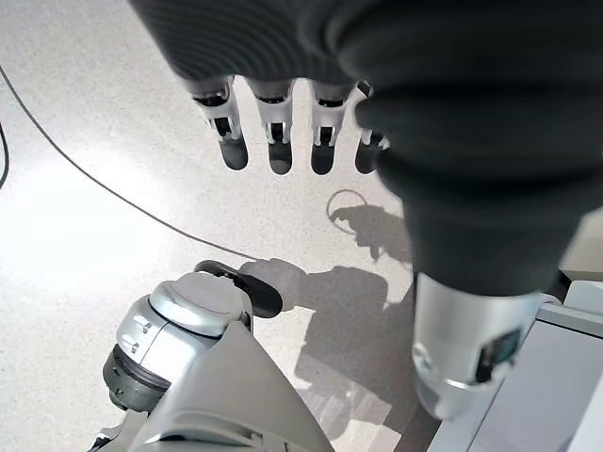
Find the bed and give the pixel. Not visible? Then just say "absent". absent
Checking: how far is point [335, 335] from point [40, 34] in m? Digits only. 0.882
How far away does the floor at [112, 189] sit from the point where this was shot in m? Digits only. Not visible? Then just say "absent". 0.588
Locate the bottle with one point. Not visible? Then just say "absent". absent
